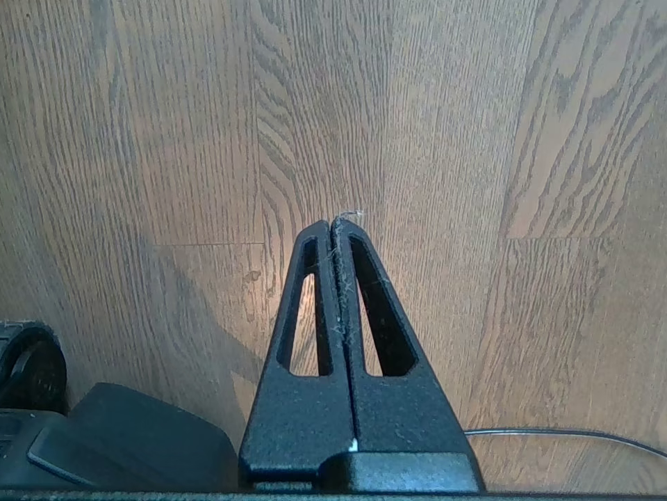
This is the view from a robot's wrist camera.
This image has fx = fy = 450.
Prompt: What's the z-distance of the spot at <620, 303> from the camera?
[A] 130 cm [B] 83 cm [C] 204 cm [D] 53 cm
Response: D

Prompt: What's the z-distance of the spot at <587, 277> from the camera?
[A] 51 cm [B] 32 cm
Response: A

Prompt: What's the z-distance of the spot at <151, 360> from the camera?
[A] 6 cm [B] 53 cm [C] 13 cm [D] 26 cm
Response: B

